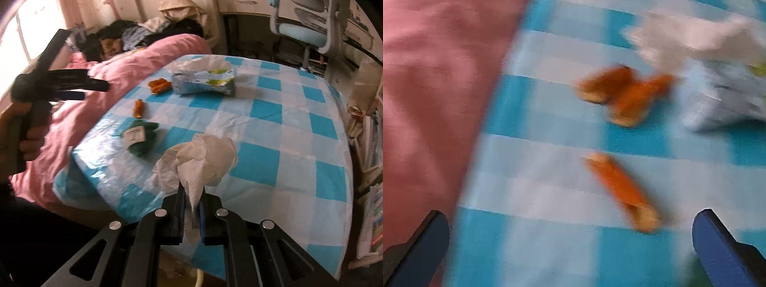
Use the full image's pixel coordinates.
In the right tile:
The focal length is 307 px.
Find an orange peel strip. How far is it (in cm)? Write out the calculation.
Pixel: (623, 190)
Edges: (595, 153), (655, 230)
Span in pixels = sqrt((655 - 595)^2 + (230 - 153)^2) = 98 px
True span: about 6.7 cm
Distance = focal length * true span / span in pixels = 307 * 6.7 / 98 = 21.0 cm
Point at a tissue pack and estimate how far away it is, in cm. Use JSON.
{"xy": [740, 96], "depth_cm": 21.6}
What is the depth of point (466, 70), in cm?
22.5
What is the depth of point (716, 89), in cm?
20.4
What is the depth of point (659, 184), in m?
0.21
